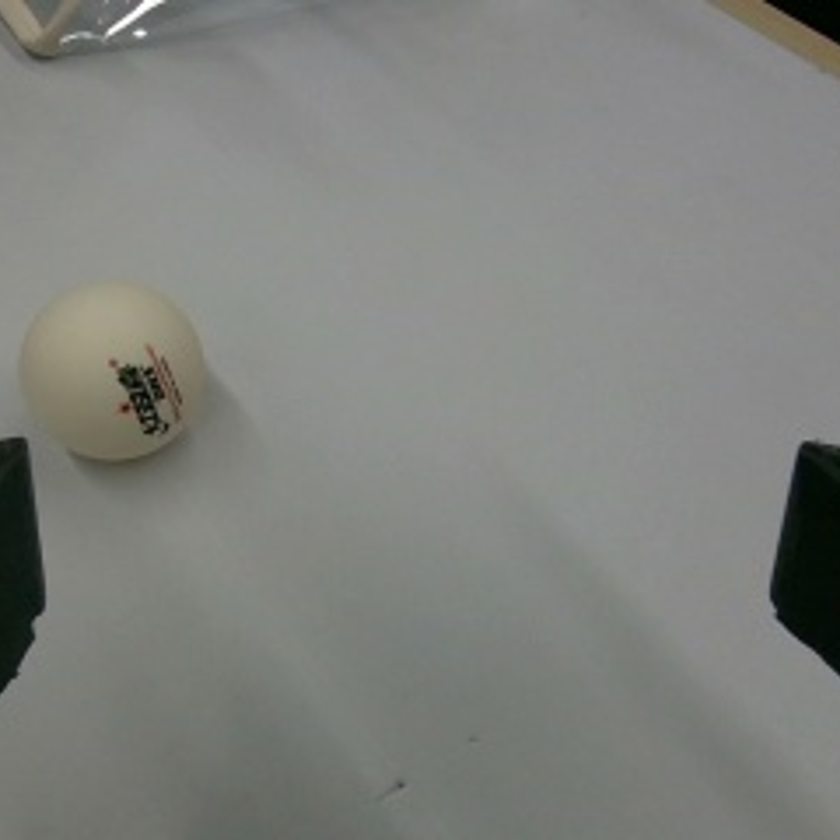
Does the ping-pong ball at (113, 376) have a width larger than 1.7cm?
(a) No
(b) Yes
b
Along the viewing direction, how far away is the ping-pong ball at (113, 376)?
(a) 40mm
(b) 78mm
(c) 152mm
c
